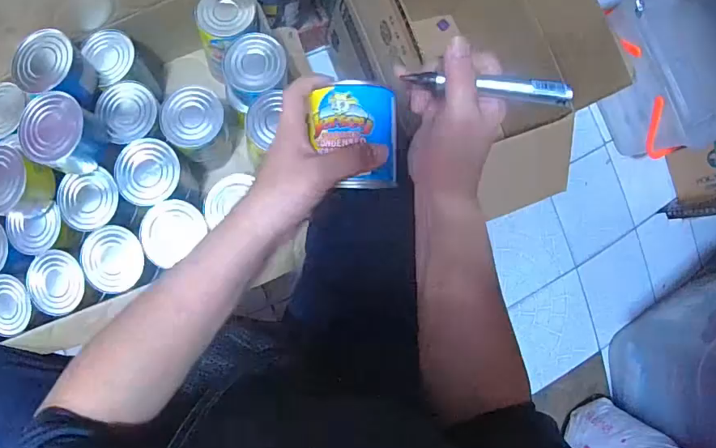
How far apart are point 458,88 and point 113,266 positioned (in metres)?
0.392

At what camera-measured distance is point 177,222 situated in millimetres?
497

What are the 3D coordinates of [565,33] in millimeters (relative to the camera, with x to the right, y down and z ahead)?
(335, -286, 687)

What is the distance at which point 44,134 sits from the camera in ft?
1.320

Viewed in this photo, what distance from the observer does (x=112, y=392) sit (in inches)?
11.08

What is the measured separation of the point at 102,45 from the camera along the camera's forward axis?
0.481 meters

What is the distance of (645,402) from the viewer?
0.831 metres

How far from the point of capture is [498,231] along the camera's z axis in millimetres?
955

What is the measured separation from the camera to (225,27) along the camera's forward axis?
1.739 ft

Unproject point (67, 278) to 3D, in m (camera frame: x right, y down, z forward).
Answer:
(-0.315, 0.063, 0.473)

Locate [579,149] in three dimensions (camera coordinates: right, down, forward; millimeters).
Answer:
(490, -155, 1002)

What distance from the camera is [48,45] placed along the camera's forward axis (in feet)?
1.322

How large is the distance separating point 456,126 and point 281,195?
13.3cm

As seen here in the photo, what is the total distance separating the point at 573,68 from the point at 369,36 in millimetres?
332

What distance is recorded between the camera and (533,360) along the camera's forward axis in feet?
3.129
